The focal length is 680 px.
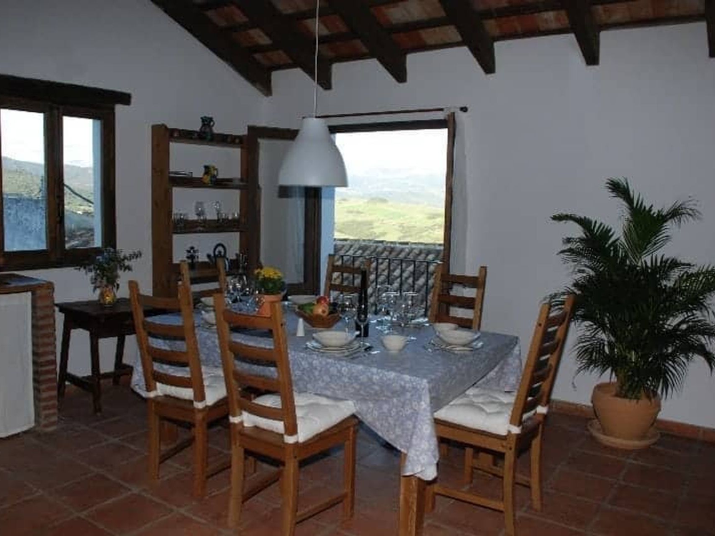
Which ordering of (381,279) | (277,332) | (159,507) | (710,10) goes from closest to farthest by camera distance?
(277,332)
(159,507)
(710,10)
(381,279)

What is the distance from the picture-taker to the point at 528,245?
15.8ft

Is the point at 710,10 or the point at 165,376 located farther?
the point at 710,10

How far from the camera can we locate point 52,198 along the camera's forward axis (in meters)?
4.50

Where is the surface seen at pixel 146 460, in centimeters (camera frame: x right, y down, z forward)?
(-114, 104, 363)

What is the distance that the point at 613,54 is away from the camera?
14.4 feet

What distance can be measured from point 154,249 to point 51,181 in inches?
35.6

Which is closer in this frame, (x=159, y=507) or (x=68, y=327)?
(x=159, y=507)

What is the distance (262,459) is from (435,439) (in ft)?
4.30

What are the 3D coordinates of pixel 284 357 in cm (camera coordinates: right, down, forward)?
(-28, 35, 261)

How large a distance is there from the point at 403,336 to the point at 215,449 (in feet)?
4.60

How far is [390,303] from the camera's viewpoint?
3502mm

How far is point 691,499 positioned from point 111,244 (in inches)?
156

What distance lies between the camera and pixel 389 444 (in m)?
3.95

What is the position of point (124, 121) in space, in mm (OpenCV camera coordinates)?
(-1686, -1065, 4874)

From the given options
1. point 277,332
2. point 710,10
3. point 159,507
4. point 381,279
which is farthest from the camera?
point 381,279

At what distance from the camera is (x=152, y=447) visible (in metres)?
3.35

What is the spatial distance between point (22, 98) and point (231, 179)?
5.44 ft

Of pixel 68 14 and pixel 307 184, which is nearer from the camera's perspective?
pixel 307 184

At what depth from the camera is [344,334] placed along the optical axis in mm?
3019

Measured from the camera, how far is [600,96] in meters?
4.46

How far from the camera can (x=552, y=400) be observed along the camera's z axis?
477cm

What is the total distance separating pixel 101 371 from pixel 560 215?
3419mm
